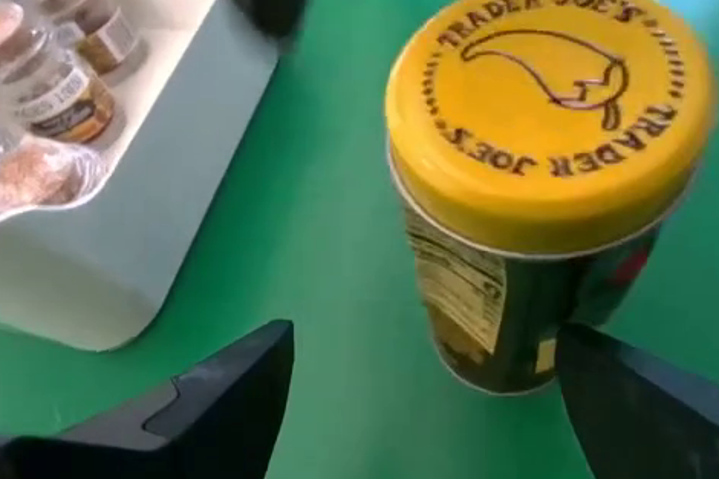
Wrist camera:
Camera frame vertical offset sign from the gripper axis for the jar near (x=545, y=182) - Up
